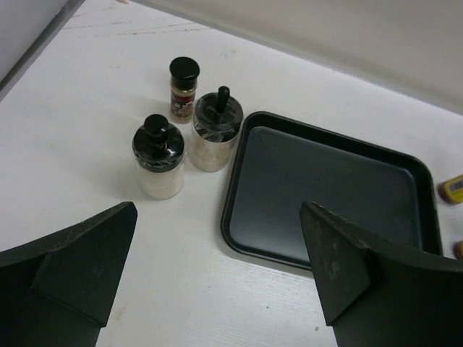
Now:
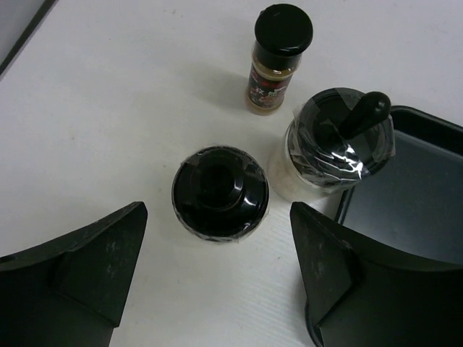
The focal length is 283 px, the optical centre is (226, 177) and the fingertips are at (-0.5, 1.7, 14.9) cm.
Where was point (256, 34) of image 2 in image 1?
[170, 71]
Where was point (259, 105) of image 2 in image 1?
[179, 116]
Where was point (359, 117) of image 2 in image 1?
[220, 99]
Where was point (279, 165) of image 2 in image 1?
[194, 145]
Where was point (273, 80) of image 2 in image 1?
[184, 96]
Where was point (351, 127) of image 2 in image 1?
[221, 108]
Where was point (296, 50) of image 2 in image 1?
[192, 77]
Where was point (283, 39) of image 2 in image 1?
[185, 72]
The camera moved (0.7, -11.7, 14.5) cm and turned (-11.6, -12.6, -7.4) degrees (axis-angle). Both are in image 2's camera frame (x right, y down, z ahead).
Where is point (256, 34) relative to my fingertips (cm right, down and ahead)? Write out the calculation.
Match in image 1: (170, 71)
Lens distortion: small
Without the rotation = (170, 71) rotated by (11.6, 12.6, 7.4) degrees = (250, -2)
Shift in y = -2 - 34 = -36 px
Pixels from centre = -2 - 177 = -179 px
Depth = (focal length * move down - pixels from centre * move ahead) / shift = (283 * (-11.7) - (-179) * 14.5) / (-36) = (-3311.1 - (-2595.5)) / (-36) = -715.6 / (-36) = 19.9 cm
Right of the camera = (x - centre x) * depth / focal length = (256 - 226) * 19.9 / 283 = 2.1 cm
Down from the camera = (y - centre y) * depth / focal length = (34 - 177) * 19.9 / 283 = -10.1 cm
From the fingertips = (right, down, depth) - fingertips = (2.1, -10.1, 19.9) - (-0.5, 1.7, 14.9) = (2.6, -11.8, 5.0) cm
Between the fingers? no
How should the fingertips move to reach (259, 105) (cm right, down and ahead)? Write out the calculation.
Match in image 1: (179, 116)
Lens distortion: small
Without the rotation = (179, 116) rotated by (11.6, 12.6, 7.4) degrees = (253, 51)
Shift in y = 51 - 105 = -54 px
Pixels from centre = 51 - 177 = -126 px
Depth = (focal length * move down - pixels from centre * move ahead) / shift = (283 * (-11.7) - (-126) * 14.5) / (-54) = (-3311.1 - (-1827)) / (-54) = -1484.1 / (-54) = 27.5 cm
Right of the camera = (x - centre x) * depth / focal length = (259 - 226) * 27.5 / 283 = 3.2 cm
Down from the camera = (y - centre y) * depth / focal length = (105 - 177) * 27.5 / 283 = -7.0 cm
From the fingertips = (right, down, depth) - fingertips = (3.2, -7.0, 27.5) - (-0.5, 1.7, 14.9) = (3.7, -8.7, 12.6) cm
Between the fingers? no
